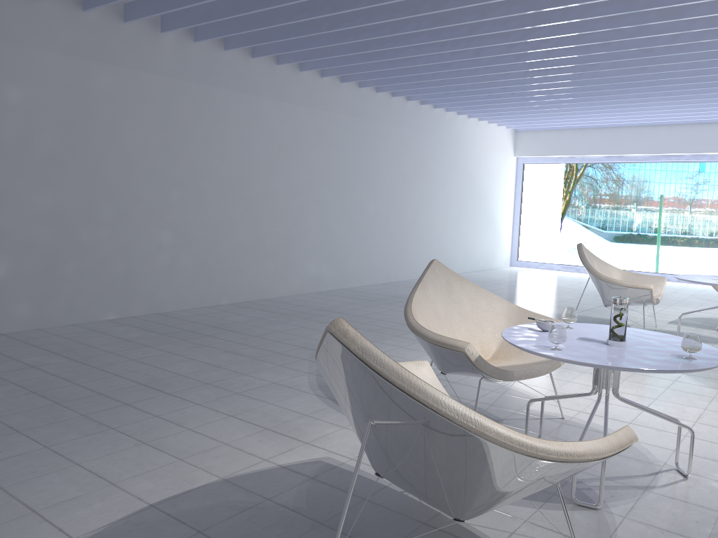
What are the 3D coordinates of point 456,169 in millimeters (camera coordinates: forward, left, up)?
(9642, -1517, 1549)

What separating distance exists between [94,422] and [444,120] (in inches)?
293

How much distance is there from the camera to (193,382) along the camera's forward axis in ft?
11.6

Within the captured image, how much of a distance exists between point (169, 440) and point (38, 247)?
2.77 metres

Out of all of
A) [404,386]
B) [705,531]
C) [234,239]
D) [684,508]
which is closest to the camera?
[404,386]

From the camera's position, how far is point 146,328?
4.94 meters

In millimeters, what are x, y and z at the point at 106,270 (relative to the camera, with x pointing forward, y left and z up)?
(5188, 2103, -9)

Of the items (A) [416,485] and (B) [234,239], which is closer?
(A) [416,485]

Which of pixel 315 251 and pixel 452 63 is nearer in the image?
pixel 452 63

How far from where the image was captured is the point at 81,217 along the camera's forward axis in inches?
196

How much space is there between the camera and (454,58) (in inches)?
236

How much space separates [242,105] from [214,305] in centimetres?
200

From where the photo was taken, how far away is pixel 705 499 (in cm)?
230

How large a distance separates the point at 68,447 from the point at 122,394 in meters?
0.73

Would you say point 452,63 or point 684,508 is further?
point 452,63

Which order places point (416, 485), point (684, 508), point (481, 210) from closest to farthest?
point (416, 485), point (684, 508), point (481, 210)

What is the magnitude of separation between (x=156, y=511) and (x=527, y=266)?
10.0m

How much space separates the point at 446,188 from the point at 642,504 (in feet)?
24.6

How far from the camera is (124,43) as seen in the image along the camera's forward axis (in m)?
5.12

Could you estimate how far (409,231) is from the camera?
8.74 m

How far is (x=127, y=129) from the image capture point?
17.1 feet

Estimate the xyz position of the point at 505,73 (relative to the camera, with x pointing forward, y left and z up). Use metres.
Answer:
(6.79, -1.60, 2.13)

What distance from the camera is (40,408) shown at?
301cm
